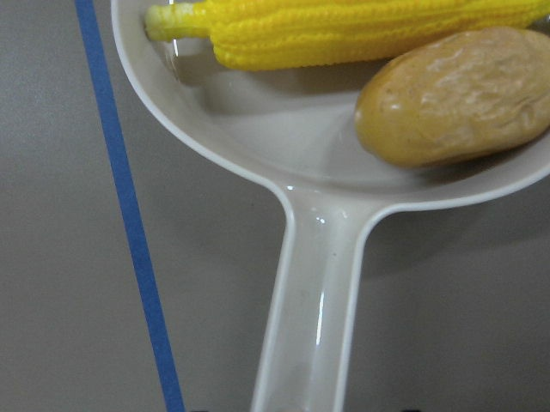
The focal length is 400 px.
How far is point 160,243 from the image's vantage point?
22.0 centimetres

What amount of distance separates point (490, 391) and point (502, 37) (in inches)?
7.01

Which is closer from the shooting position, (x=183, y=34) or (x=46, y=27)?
(x=183, y=34)

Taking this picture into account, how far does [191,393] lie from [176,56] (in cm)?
18.4

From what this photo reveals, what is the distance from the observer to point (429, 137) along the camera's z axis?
16.2 centimetres

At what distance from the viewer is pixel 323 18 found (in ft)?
0.55

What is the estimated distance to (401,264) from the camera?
215mm

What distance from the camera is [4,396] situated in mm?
225

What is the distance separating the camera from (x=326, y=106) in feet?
0.70

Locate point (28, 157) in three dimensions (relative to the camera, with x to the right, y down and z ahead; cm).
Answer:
(-13.8, -2.8, 22.3)

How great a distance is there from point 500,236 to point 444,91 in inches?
3.82

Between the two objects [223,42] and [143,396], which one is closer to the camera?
[223,42]

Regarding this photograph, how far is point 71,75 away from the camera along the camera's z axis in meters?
0.22

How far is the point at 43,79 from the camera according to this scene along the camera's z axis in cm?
22.2

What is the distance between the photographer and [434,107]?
16.0 cm

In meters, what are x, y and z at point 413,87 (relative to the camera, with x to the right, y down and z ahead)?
(0.056, -0.049, 0.162)

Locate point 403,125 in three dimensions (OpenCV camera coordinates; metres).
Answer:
(0.052, -0.034, 0.163)

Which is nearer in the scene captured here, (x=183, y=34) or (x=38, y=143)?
(x=183, y=34)

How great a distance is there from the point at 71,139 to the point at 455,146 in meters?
0.20

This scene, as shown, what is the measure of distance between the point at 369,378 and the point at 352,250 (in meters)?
0.10

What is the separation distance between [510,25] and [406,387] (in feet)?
0.61
